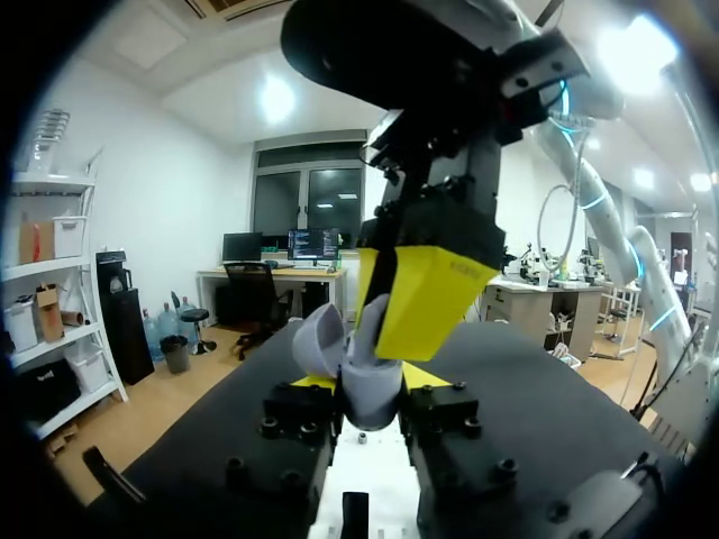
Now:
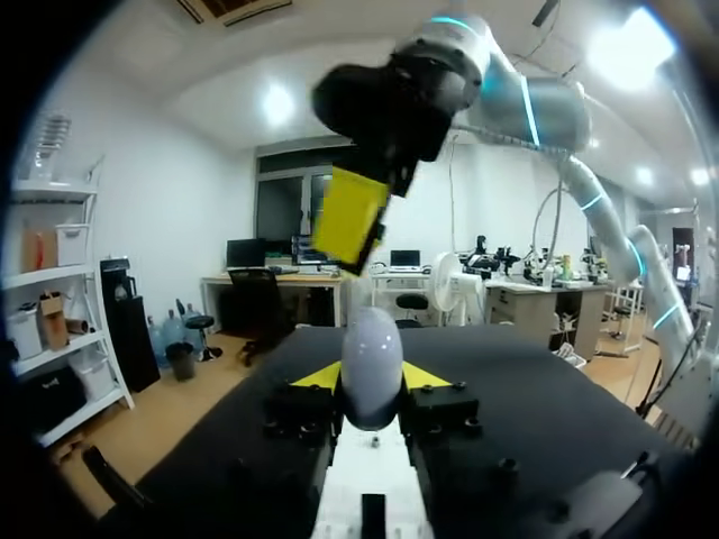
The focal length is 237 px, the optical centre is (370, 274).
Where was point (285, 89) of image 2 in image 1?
[285, 84]
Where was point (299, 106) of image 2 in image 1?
[298, 101]
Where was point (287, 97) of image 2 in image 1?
[286, 92]
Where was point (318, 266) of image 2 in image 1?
[314, 261]
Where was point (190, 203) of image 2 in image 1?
[187, 196]
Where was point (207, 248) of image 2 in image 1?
[202, 242]
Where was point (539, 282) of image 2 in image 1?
[536, 281]
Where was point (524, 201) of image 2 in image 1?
[522, 201]
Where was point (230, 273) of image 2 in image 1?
[226, 266]
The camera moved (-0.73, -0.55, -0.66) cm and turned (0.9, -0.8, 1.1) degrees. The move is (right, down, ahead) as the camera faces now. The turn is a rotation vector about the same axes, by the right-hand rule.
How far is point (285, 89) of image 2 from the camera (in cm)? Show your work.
Same point in image 1: (285, 84)
Lens distortion: too large to triangulate
Estimated depth ≈ 159.9 cm
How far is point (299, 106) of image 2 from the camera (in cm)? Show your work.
Same point in image 1: (298, 101)
Lens distortion: too large to triangulate
Estimated depth ≈ 193.6 cm
